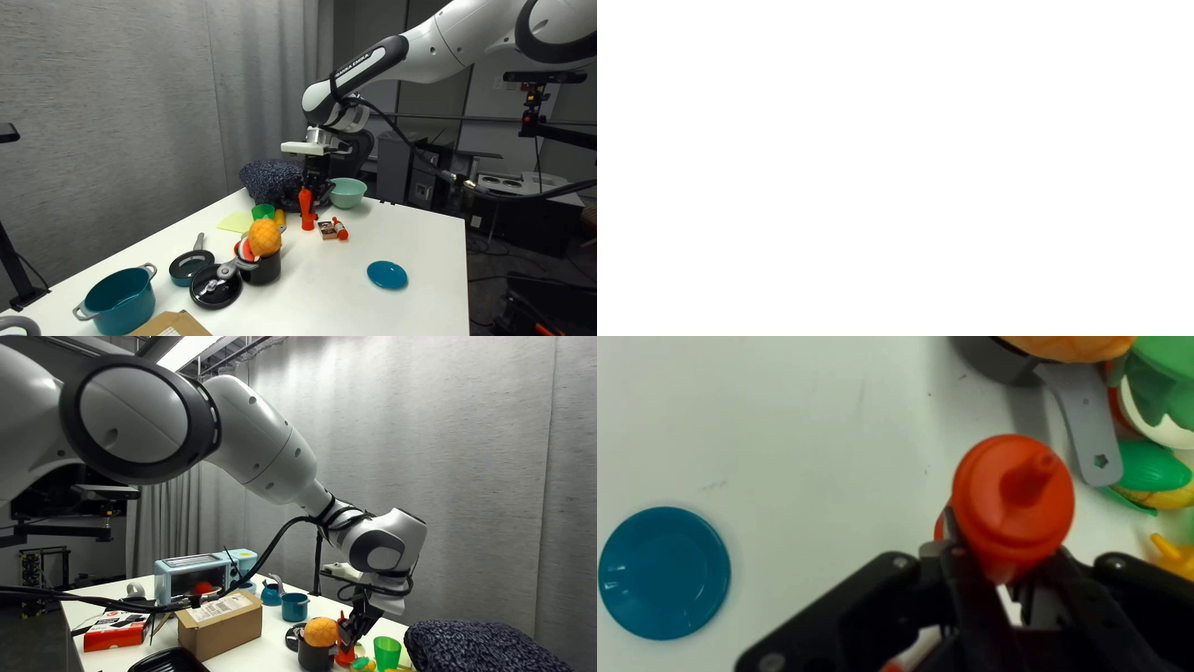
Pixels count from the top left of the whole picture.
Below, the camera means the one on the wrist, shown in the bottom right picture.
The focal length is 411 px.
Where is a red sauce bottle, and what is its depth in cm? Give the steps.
Position in the image: (1014, 495)
Edges: (961, 531), (1067, 471)
Span in the image = sqrt((1067 - 961)**2 + (531 - 471)**2) = 122 px
Physical span ~ 3.5 cm
Depth = focal length * physical span / span in the image = 411 * 3.5 / 122 = 11.8 cm
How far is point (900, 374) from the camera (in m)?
0.31
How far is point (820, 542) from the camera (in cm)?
30.9
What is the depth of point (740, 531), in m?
0.31
